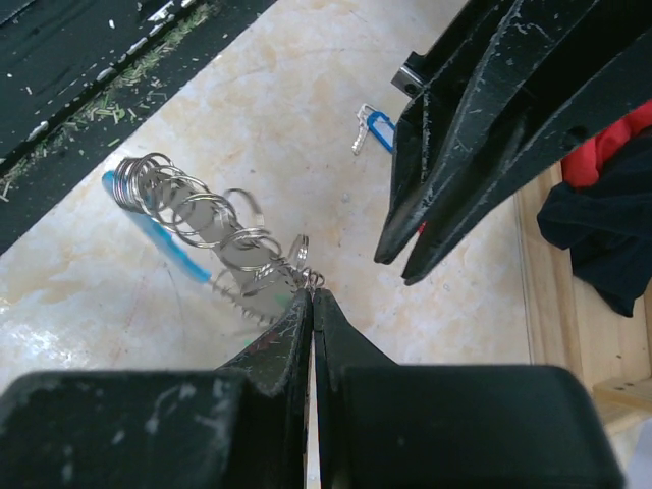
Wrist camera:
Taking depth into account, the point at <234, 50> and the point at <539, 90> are 0.269 m apart.
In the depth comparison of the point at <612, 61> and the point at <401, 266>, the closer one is the point at <612, 61>.
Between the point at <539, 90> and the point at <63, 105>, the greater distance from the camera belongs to the point at <63, 105>.
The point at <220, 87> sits 0.333 m from the camera.
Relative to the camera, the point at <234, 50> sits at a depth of 0.339 m.
